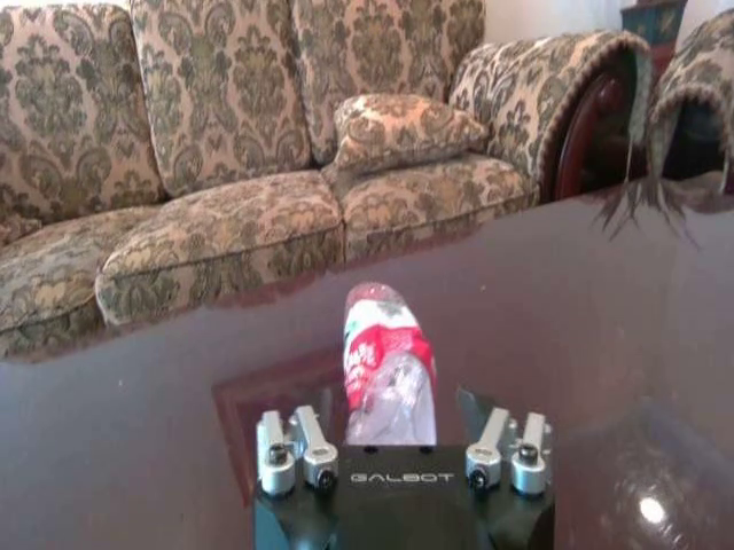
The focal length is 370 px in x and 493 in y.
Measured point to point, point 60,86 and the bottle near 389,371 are 149.5 cm apart.
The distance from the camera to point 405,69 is 137.6 cm.
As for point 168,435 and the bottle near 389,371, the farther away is point 168,435.
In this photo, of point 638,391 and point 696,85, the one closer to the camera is point 638,391.
